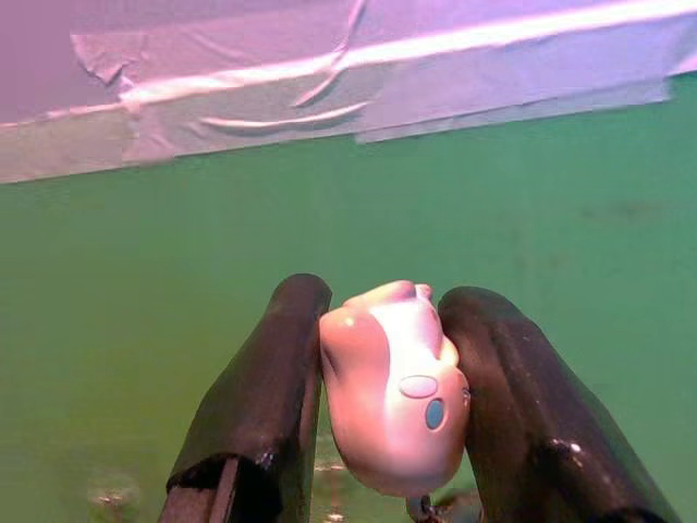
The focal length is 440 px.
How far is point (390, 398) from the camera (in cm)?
7.1
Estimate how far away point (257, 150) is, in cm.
15.8
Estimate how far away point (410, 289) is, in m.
0.08
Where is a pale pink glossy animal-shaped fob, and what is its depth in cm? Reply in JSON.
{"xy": [392, 408], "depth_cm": 7.0}
